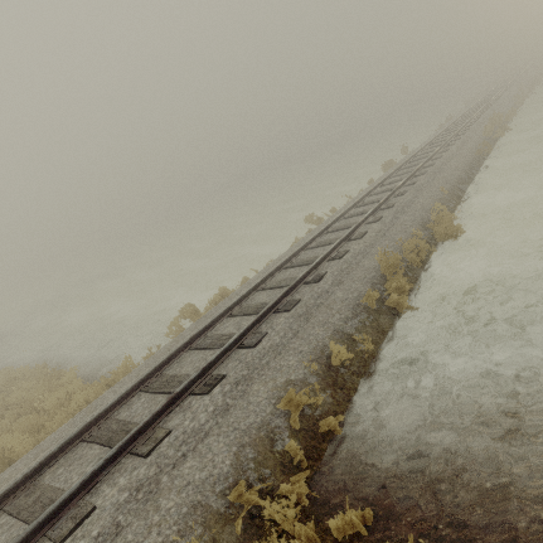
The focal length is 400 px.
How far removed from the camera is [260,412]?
6.06m

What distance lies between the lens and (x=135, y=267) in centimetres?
3245

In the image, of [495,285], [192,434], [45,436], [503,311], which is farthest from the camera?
[45,436]

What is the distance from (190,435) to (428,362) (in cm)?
405

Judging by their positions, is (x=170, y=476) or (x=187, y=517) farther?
(x=170, y=476)

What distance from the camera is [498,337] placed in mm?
6510

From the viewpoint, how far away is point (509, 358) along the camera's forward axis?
588 cm

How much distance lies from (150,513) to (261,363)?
3.06 meters

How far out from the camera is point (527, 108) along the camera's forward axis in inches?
1198

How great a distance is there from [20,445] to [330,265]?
8.16 meters

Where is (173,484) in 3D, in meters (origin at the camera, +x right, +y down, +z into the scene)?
(-1.32, 2.88, 5.29)

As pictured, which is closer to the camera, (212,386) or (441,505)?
(441,505)

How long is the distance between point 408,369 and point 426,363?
31cm

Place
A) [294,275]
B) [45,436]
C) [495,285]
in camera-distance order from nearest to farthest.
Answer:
[495,285] → [45,436] → [294,275]

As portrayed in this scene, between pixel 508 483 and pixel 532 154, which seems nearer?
pixel 508 483

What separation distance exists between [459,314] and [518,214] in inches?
243

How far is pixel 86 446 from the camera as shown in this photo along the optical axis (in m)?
6.92

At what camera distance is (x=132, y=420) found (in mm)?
7129

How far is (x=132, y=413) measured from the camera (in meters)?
7.37

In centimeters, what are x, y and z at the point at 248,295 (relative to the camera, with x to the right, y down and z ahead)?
(-59, 69, 1086)

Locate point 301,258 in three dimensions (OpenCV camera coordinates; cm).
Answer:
(94, -33, 1227)
